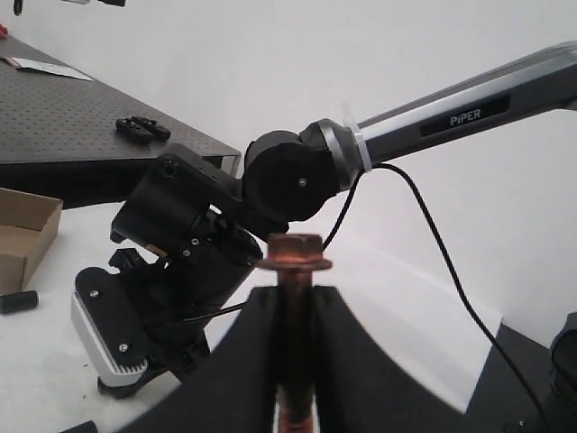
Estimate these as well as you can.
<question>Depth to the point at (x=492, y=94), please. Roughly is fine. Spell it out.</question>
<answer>Twelve inches.</answer>
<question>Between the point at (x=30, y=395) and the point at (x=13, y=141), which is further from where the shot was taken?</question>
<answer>The point at (x=13, y=141).</answer>
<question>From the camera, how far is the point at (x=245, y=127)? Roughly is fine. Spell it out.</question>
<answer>Thirty-nine inches.</answer>
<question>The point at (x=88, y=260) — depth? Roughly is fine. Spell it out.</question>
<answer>Twenty-two inches.</answer>
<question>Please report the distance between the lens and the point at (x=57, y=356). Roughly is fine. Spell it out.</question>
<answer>Sixteen inches.</answer>
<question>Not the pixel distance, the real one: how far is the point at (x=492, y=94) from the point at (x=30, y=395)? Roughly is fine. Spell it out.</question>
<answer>Sixteen inches.</answer>
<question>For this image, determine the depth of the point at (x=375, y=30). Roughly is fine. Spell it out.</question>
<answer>Thirty-two inches.</answer>
